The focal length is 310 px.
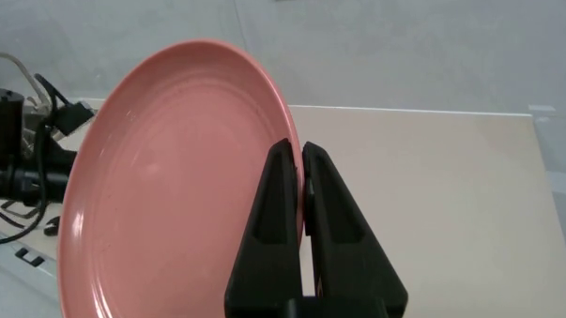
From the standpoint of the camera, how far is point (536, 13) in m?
0.512

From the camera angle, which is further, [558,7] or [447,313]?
[558,7]

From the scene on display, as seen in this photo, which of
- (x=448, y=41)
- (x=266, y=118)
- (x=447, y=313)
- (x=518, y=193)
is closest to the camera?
(x=266, y=118)

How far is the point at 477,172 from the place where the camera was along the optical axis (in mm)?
495

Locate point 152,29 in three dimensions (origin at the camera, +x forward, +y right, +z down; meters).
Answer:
(0.894, -0.390, -0.385)

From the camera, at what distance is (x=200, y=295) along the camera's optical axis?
146 mm

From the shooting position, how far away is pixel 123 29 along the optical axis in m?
0.945

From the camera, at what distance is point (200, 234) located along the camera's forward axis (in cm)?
16.0

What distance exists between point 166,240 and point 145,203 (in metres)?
0.030

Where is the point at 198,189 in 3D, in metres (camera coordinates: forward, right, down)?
(0.169, -0.048, 0.017)

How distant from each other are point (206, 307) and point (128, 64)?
110.3 cm

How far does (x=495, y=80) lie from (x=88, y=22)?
1170 mm

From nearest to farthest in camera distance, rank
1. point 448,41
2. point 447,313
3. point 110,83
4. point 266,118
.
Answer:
point 266,118 → point 447,313 → point 448,41 → point 110,83

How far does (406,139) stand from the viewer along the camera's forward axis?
23.61 inches

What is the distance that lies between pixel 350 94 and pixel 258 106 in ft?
2.086

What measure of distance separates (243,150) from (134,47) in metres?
1.006

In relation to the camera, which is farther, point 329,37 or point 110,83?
point 110,83

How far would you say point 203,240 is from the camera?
158 millimetres

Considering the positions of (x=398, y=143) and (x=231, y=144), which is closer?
(x=231, y=144)

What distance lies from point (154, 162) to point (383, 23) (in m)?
0.584

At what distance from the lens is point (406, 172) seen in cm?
52.6

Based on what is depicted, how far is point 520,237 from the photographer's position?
38.9 cm

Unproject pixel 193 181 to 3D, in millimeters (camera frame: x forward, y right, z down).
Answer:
(171, -51, 13)
